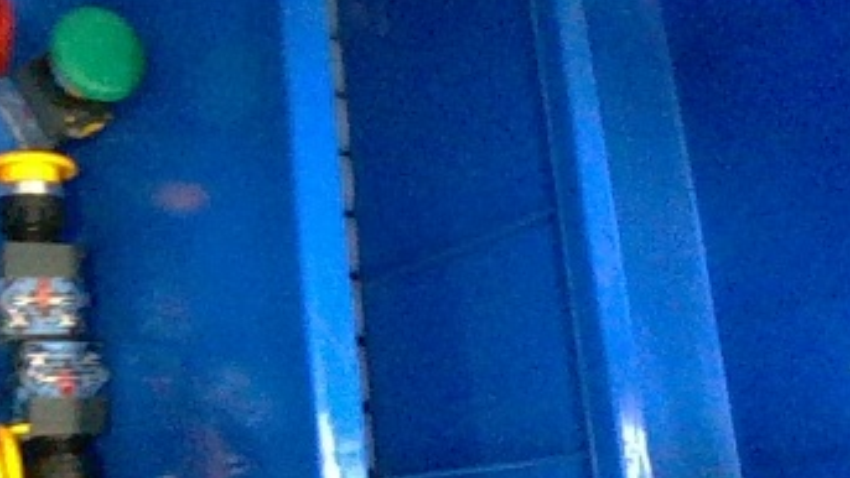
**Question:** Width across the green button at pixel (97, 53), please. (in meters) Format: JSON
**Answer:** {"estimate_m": 0.038}

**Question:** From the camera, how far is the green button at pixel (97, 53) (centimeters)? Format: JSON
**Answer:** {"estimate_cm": 38.6}

